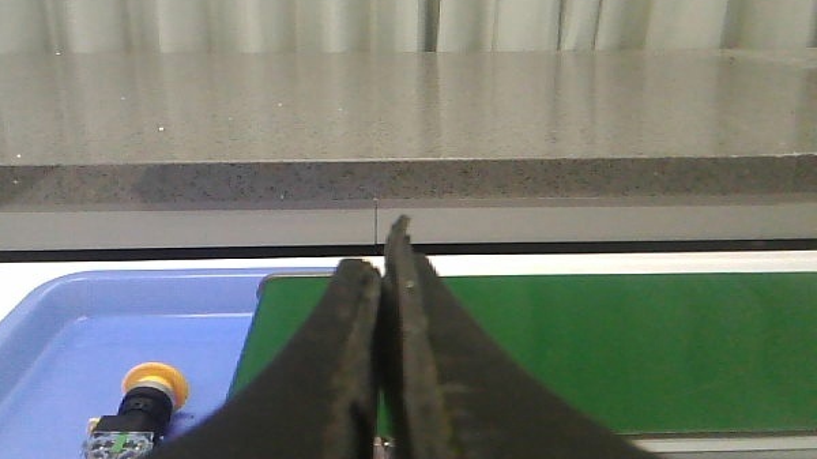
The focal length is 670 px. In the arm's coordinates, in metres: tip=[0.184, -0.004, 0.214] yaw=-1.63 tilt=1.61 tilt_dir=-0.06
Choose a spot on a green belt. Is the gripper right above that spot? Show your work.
Green belt: pixel (599, 345)
Spot straight below the gripper: below the picture
Offset right in the picture ≈ 0.127 m
Offset up in the picture ≈ 0.214 m
Picture right, in the arm's axes = (cos(yaw), sin(yaw)) = (cos(-1.63), sin(-1.63)) = (-0.059, -0.998)
Picture up, in the arm's axes = (-sin(yaw), cos(yaw)) = (0.998, -0.059)
Move = offset right × picture right + offset up × picture up = 0.127 × (-0.059, -0.998) + 0.214 × (0.998, -0.059) = (0.206, -0.139) m
Target = tip + move = (0.184, -0.004) + (0.206, -0.139) = (0.390, -0.143) m
Distance to move = √(0.206² + (-0.139)²) = 0.249 m
Lined up (within 0.02 m)? 0.249 ≥ 0.02, so no
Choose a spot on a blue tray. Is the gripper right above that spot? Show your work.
Blue tray: pixel (26, 353)
Spot straight below the gripper: below the picture
Offset right in the picture ≈ -0.228 m
Offset up in the picture ≈ 0.292 m
Picture right, in the arm's axes = (cos(yaw), sin(yaw)) = (cos(-1.63), sin(-1.63)) = (-0.059, -0.998)
Picture up, in the arm's axes = (-sin(yaw), cos(yaw)) = (0.998, -0.059)
Move = offset right × picture right + offset up × picture up = -0.228 × (-0.059, -0.998) + 0.292 × (0.998, -0.059) = (0.305, 0.210) m
Target = tip + move = (0.184, -0.004) + (0.305, 0.210) = (0.489, 0.206) m
Distance to move = √(0.305² + 0.210²) = 0.370 m
Lined up (within 0.02 m)? 0.370 ≥ 0.02, so no
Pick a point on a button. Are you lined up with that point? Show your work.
Button: pixel (136, 413)
Spot straight below the gripper: below the picture
Offset right in the picture ≈ -0.126 m
Offset up in the picture ≈ 0.209 m
Picture right, in the arm's axes = (cos(yaw), sin(yaw)) = (cos(-1.63), sin(-1.63)) = (-0.059, -0.998)
Picture up, in the arm's axes = (-sin(yaw), cos(yaw)) = (0.998, -0.059)
Move = offset right × picture right + offset up × picture up = -0.126 × (-0.059, -0.998) + 0.209 × (0.998, -0.059) = (0.216, 0.113) m
Target = tip + move = (0.184, -0.004) + (0.216, 0.113) = (0.400, 0.109) m
Distance to move = √(0.216² + 0.113²) = 0.244 m
Lined up (within 0.02 m)? 0.244 ≥ 0.02, so no
